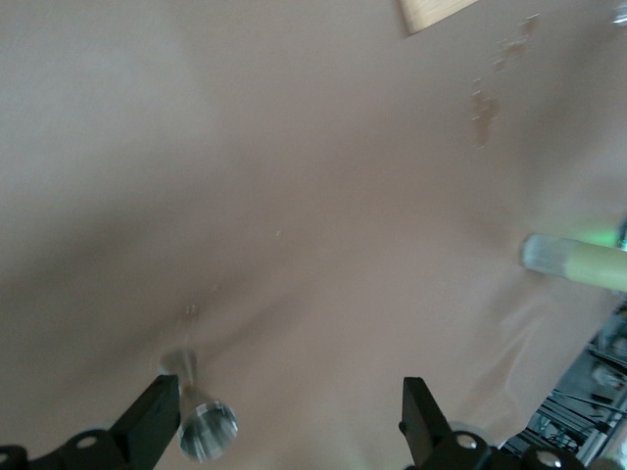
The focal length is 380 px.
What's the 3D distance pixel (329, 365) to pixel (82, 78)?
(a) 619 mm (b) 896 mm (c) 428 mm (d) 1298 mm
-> c
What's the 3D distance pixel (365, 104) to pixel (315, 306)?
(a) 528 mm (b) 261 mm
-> b
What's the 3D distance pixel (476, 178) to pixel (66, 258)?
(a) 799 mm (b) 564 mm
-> b
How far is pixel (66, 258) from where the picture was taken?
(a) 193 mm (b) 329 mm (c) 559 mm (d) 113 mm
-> b
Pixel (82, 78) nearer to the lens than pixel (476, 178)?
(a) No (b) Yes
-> b
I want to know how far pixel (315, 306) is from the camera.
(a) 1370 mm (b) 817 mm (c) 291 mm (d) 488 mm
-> d
